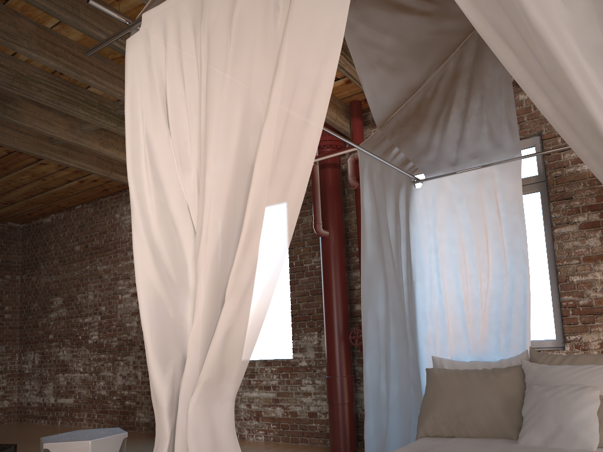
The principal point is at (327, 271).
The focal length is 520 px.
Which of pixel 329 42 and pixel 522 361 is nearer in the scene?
pixel 329 42

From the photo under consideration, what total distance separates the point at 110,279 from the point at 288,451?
4013 mm

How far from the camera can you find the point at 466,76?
8.94 ft

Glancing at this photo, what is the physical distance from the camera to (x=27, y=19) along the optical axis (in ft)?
12.4

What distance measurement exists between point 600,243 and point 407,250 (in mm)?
1713

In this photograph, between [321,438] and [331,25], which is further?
[321,438]

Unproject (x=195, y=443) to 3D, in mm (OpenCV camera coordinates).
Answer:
(-343, 453, 1363)

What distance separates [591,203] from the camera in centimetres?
407

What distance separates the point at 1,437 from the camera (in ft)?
23.2

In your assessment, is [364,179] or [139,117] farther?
[364,179]

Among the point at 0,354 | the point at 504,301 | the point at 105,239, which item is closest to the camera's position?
the point at 504,301

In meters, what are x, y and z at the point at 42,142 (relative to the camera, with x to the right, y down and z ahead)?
(-3.06, -1.38, 5.57)

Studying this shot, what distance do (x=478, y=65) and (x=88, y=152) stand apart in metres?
4.86

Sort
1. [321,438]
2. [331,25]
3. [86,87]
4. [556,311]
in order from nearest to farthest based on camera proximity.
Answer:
[331,25], [556,311], [86,87], [321,438]

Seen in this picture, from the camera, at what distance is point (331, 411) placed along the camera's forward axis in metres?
4.87

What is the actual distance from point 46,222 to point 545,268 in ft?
25.7

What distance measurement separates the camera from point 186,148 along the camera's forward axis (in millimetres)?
1519

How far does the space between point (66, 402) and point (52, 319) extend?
137 centimetres

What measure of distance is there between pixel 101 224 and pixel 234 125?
7.12 m

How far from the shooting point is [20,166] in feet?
21.4

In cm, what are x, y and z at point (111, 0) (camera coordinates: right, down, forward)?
(-152, -189, 363)

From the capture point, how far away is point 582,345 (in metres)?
4.02

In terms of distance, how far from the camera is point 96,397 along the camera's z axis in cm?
747
